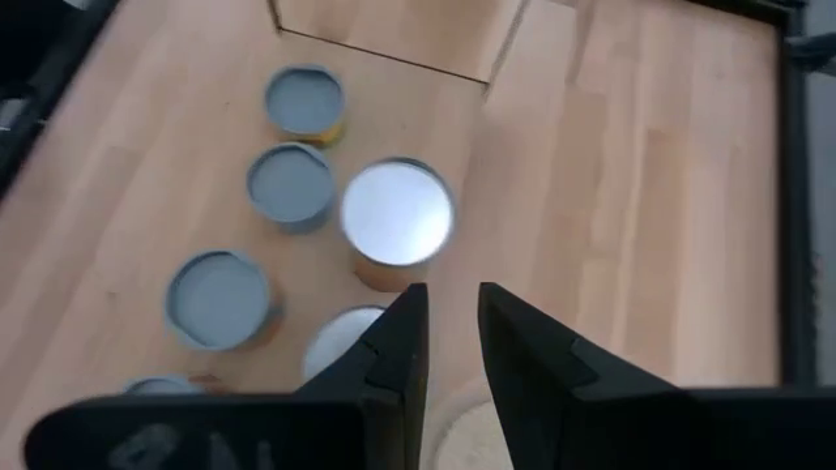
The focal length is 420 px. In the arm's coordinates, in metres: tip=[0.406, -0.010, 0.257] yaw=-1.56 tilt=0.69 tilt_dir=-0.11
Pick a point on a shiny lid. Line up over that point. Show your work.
Shiny lid: pixel (337, 334)
Spot straight below the gripper: (403, 355)
Gap right in the picture ≈ -0.043 m
Gap up in the picture ≈ 0.004 m
Picture right, in the arm's axes = (cos(yaw), sin(yaw)) = (cos(-1.56), sin(-1.56)) = (0.011, -1.000)
Picture up, in the arm's axes = (-sin(yaw), cos(yaw)) = (1.000, 0.011)
Move = gap right × picture right + gap up × picture up = -0.043 × (0.011, -1.000) + 0.004 × (1.000, 0.011) = (0.004, 0.043) m
New position = tip + move = (0.406, -0.010) + (0.004, 0.043) = (0.410, 0.033) m
Length of the move = √(0.004² + 0.043²) = 0.043 m
Lined up already (within 0.02 m)? 0.043 ≥ 0.02, so no
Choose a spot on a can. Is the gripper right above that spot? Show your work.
Can: pixel (399, 208)
Spot straight below the gripper: (403, 355)
Gap right in the picture ≈ -0.012 m
Gap up in the picture ≈ 0.077 m
Picture right, in the arm's axes = (cos(yaw), sin(yaw)) = (cos(-1.56), sin(-1.56)) = (0.011, -1.000)
Picture up, in the arm's axes = (-sin(yaw), cos(yaw)) = (1.000, 0.011)
Move = gap right × picture right + gap up × picture up = -0.012 × (0.011, -1.000) + 0.077 × (1.000, 0.011) = (0.077, 0.013) m
New position = tip + move = (0.406, -0.010) + (0.077, 0.013) = (0.483, 0.003) m
Length of the move = √(0.077² + 0.013²) = 0.078 m
Lined up (within 0.02 m)? 0.078 ≥ 0.02, so no
